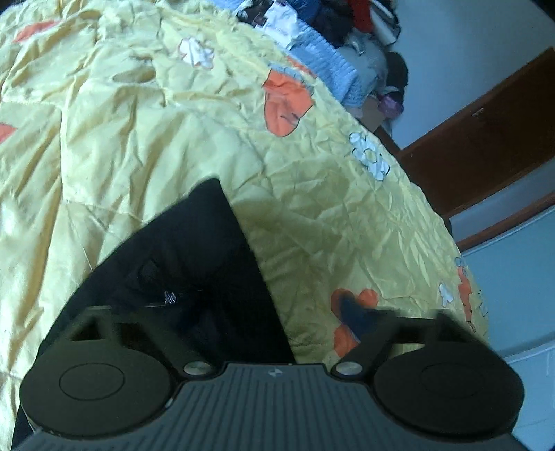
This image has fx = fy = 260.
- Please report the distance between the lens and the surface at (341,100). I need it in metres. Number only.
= 0.662
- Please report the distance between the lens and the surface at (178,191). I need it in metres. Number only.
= 0.198
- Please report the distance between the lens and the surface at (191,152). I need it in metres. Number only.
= 0.214
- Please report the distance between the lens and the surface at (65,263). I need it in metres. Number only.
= 0.127
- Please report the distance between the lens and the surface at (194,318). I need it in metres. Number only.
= 0.163
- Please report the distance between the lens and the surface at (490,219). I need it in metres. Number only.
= 1.763
